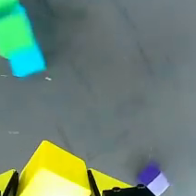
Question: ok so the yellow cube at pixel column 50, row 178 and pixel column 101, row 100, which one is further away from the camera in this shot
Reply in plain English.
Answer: From the camera's viewpoint, the farther of the yellow cube at pixel column 50, row 178 and pixel column 101, row 100 is pixel column 101, row 100.

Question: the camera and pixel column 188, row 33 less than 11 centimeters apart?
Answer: no

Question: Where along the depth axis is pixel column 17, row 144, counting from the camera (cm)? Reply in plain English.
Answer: The depth of pixel column 17, row 144 is 20.4 centimeters.

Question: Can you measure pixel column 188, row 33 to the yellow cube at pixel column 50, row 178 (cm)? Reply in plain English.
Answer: A straight line from pixel column 188, row 33 to the yellow cube at pixel column 50, row 178 would be 25.4 centimeters long.

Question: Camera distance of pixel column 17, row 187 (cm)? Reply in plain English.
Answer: The camera sees pixel column 17, row 187 at a depth of 9.4 centimeters.

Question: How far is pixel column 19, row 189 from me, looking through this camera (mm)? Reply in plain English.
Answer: From where the picture was taken, pixel column 19, row 189 is about 90 millimeters away.

